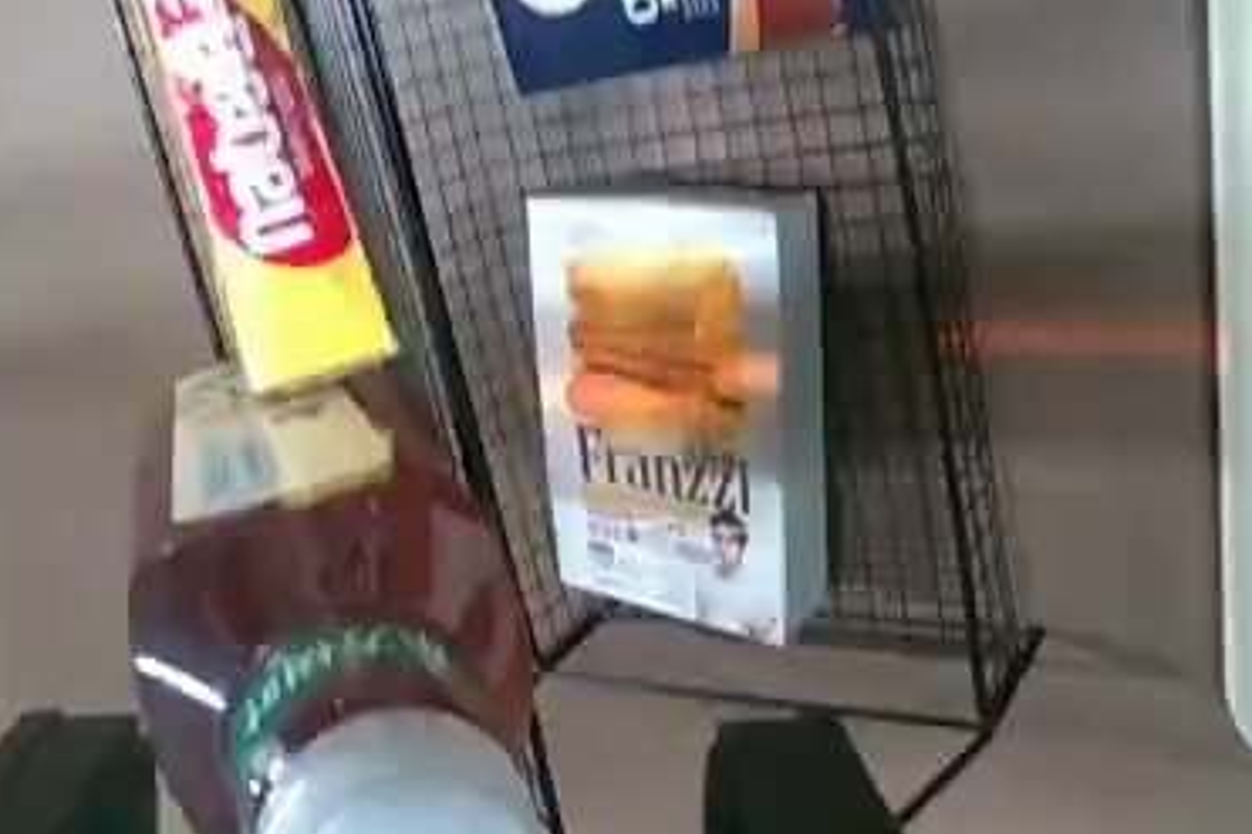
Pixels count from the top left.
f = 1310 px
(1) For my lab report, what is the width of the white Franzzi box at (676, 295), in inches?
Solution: roughly 4.0 inches
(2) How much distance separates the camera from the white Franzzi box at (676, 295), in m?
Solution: The camera is 0.444 metres from the white Franzzi box at (676, 295).
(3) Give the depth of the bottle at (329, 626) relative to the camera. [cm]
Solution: The camera is 22.1 centimetres from the bottle at (329, 626).
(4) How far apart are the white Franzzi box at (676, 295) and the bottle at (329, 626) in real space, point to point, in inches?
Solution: The distance is about 9.7 inches.
